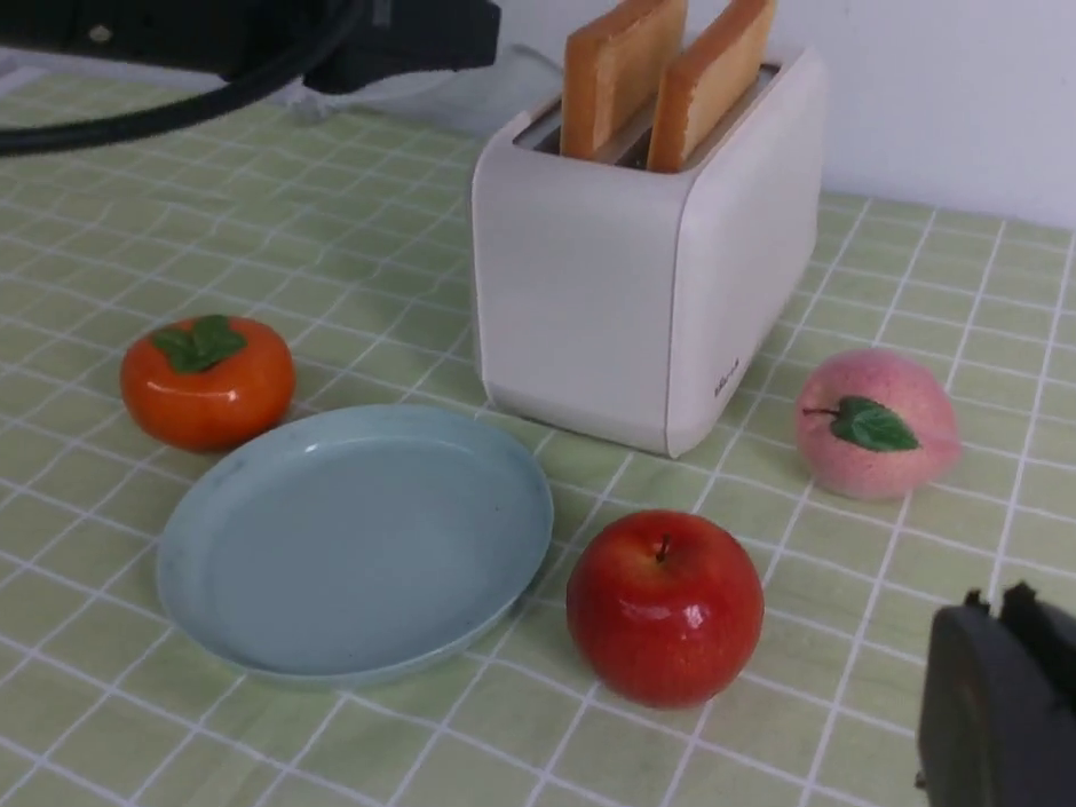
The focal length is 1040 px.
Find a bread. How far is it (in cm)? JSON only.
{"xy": [625, 44], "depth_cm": 46.9}
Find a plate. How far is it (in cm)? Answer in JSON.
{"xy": [355, 542], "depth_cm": 51.8}
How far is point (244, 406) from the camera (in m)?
0.56
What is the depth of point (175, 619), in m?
0.47
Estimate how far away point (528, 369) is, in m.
0.53
